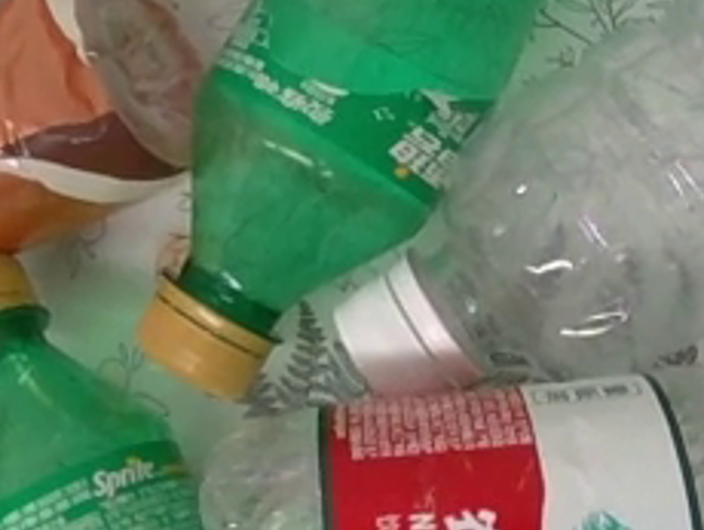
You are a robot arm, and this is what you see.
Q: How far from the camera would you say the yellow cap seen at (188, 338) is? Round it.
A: 27 cm
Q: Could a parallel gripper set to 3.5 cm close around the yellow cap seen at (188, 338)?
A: yes
